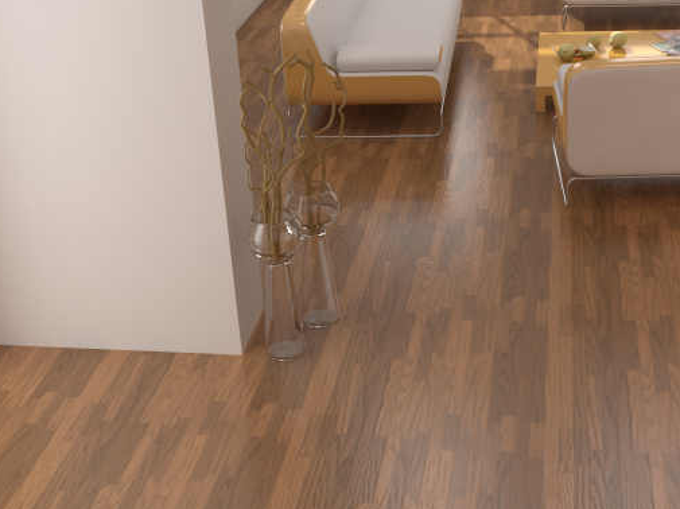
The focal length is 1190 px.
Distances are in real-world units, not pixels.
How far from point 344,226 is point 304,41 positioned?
4.08 ft

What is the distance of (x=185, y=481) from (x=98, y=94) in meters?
1.32

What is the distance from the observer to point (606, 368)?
4162 millimetres

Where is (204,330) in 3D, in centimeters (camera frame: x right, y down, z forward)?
(-50, 28, 437)

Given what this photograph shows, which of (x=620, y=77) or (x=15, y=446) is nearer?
(x=15, y=446)

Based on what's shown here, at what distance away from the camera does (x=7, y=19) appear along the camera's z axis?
12.9ft

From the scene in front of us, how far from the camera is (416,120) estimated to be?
645 centimetres

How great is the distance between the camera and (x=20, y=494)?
3.72 metres

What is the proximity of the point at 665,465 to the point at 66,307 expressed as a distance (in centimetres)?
217

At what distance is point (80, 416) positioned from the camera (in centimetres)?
409

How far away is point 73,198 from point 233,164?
0.58m

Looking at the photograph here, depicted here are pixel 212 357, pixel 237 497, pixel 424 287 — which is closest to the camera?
pixel 237 497

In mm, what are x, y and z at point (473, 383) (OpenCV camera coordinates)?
(451, 434, 4129)

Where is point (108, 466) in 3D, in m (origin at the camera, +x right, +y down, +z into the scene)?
(-0.74, 0.67, 3.82)

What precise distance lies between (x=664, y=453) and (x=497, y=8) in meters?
5.18

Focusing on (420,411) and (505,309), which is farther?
(505,309)

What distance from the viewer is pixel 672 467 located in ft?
12.0

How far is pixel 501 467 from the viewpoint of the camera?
12.2ft

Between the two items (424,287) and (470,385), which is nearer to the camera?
(470,385)

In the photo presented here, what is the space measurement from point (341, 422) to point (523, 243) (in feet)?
4.76

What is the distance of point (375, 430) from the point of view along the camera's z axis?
12.9ft

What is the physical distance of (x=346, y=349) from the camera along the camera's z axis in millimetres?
4374

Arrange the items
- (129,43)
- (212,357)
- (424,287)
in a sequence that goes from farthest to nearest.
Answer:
(424,287), (212,357), (129,43)
